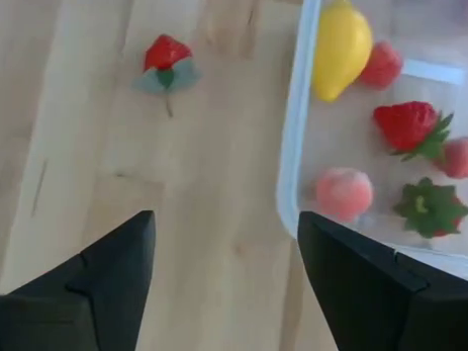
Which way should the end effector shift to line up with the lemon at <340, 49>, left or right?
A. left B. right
B
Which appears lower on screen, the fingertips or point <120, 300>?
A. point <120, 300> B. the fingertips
A
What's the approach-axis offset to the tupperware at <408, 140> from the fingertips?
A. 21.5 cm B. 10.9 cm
B
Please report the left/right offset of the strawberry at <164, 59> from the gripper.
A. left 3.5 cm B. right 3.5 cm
A
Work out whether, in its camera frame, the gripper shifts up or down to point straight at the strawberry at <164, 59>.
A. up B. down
A
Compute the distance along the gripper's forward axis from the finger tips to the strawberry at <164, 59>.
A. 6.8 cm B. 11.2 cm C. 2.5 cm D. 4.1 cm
B
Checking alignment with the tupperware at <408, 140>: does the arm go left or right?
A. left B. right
B
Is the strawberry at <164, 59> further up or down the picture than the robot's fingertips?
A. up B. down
A
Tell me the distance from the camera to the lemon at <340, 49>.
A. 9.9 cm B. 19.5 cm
B
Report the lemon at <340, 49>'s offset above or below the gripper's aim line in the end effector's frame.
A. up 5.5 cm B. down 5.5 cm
A
